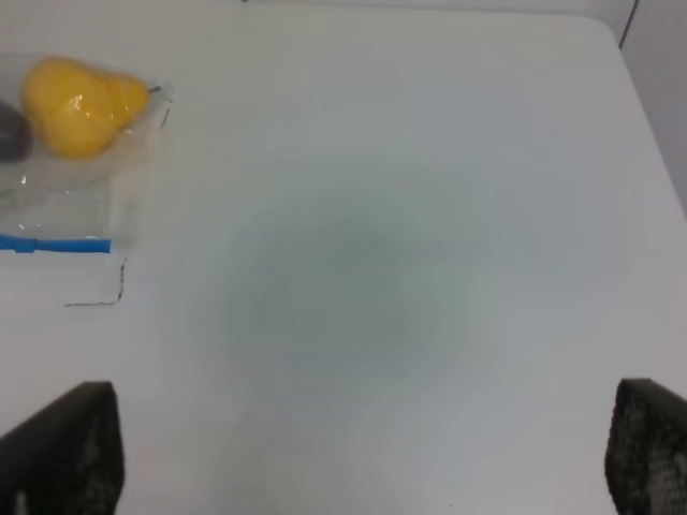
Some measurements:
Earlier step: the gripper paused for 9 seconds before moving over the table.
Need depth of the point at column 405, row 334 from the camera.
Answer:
about 42.2 cm
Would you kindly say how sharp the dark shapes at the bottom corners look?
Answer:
Blurry and out of focus
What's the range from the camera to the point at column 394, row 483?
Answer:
about 35.7 cm
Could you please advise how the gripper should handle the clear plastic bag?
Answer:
Grip it gently so that the thin plastic doesn't tear and the contents aren't squashed.
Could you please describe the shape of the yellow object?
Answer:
Rounded, tapering like a pear
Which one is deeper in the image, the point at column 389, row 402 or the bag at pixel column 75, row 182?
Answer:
the bag at pixel column 75, row 182
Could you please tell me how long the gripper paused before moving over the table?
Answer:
9 seconds
